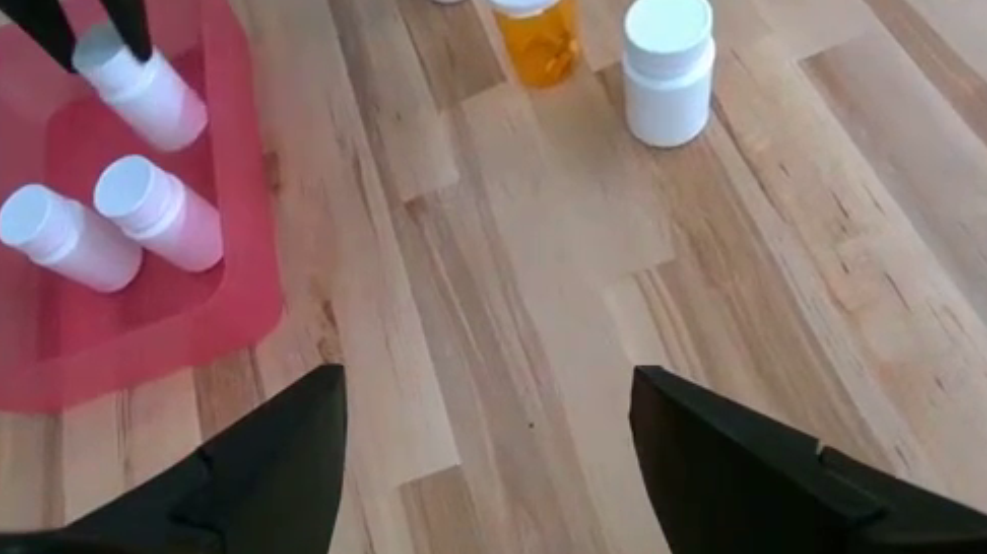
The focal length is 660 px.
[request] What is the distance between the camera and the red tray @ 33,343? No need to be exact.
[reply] ~40 cm.
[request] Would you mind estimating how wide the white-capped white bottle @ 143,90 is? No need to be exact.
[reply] ~4 cm.
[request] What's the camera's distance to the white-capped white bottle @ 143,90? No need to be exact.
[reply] ~35 cm.
